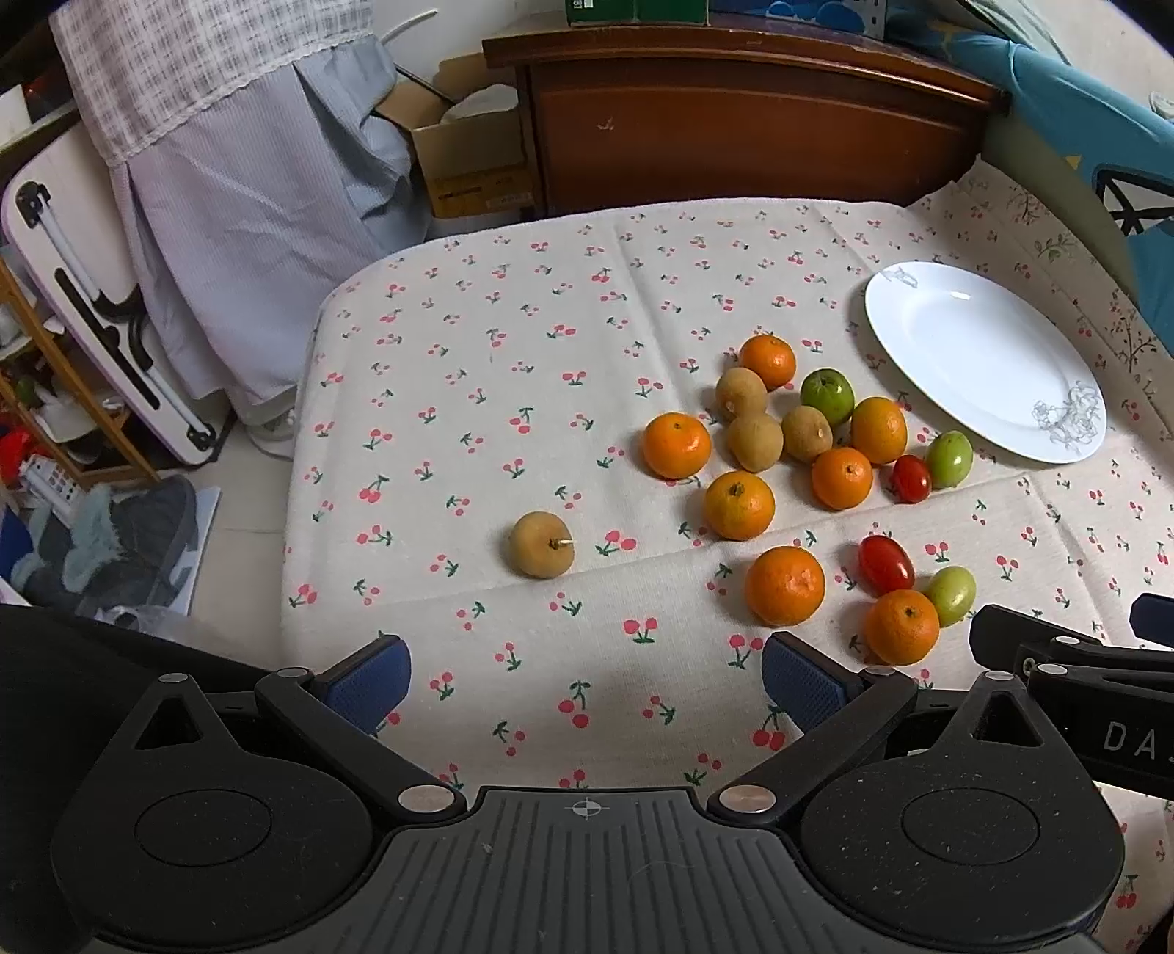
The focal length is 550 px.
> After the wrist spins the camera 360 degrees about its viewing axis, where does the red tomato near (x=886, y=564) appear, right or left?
right
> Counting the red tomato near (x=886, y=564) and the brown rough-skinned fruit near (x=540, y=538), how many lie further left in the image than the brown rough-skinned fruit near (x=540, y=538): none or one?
none
